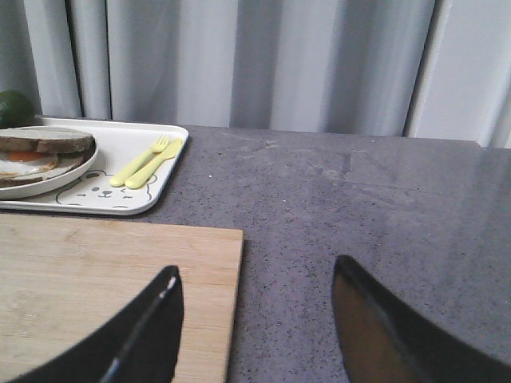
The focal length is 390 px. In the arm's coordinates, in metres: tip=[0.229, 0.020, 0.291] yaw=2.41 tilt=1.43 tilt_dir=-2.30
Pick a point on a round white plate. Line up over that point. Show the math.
Round white plate: pixel (37, 187)
Going straight down, the gripper lands: below the image
Error right in the image ≈ -0.265 m
Error up in the image ≈ 0.330 m
Image right, in the arm's axes = (cos(yaw), sin(yaw)) = (cos(2.41), sin(2.41)) = (-0.744, 0.668)
Image up, in the arm's axes = (-sin(yaw), cos(yaw)) = (-0.668, -0.744)
Move = error right × image right + error up × image up = -0.265 × (-0.744, 0.668) + 0.330 × (-0.668, -0.744) = (-0.023, -0.423) m
Goal = tip + move = (0.229, 0.020) + (-0.023, -0.423) = (0.206, -0.403) m
Length of the move = √((-0.023)² + (-0.423)²) = 0.424 m
Already lined up (within 0.02 m)? 0.424 ≥ 0.02, so no
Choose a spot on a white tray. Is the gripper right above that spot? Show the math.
White tray: pixel (89, 195)
Going straight down, the gripper lands: below the image
Error right in the image ≈ -0.212 m
Error up in the image ≈ 0.344 m
Image right, in the arm's axes = (cos(yaw), sin(yaw)) = (cos(2.41), sin(2.41)) = (-0.744, 0.668)
Image up, in the arm's axes = (-sin(yaw), cos(yaw)) = (-0.668, -0.744)
Move = error right × image right + error up × image up = -0.212 × (-0.744, 0.668) + 0.344 × (-0.668, -0.744) = (-0.072, -0.398) m
Goal = tip + move = (0.229, 0.020) + (-0.072, -0.398) = (0.157, -0.378) m
Length of the move = √((-0.072)² + (-0.398)²) = 0.404 m
Lined up (within 0.02 m)? 0.404 ≥ 0.02, so no
